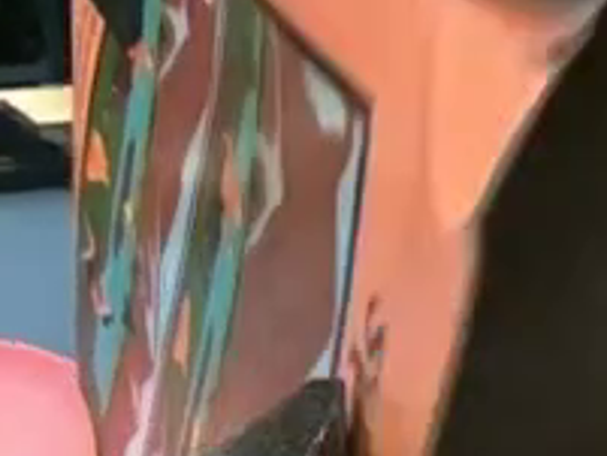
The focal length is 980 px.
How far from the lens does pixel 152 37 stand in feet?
0.873

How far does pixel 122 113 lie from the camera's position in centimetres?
29.6

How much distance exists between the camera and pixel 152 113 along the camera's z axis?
0.858ft

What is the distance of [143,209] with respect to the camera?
10.49 inches
